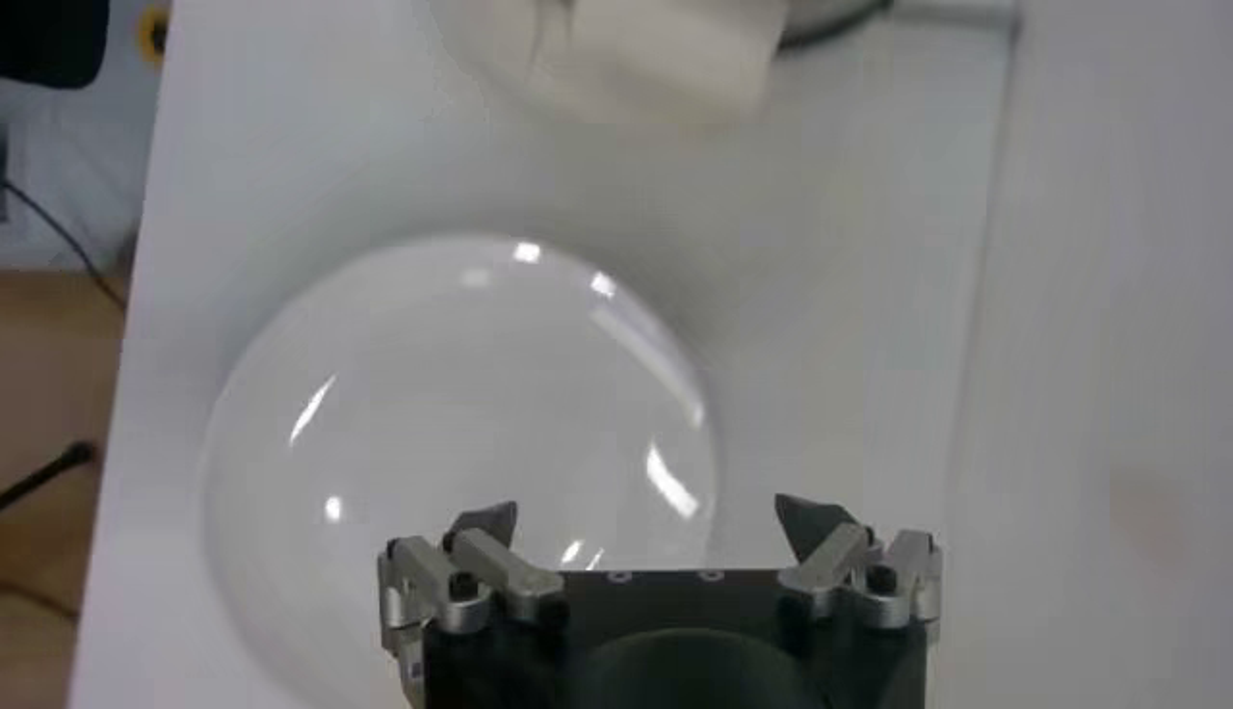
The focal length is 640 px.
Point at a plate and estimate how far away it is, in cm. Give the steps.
Pixel: (465, 426)
Endpoints: (212, 555), (675, 345)
Apparent size = sqrt((675 - 212)^2 + (555 - 345)^2) = 508 px
Physical size ≈ 30.5 cm
Depth = focal length * physical size / apparent size = 640 * 30.5 / 508 = 38.4 cm
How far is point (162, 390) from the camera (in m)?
0.365
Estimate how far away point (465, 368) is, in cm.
40.7
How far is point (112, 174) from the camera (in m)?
0.767
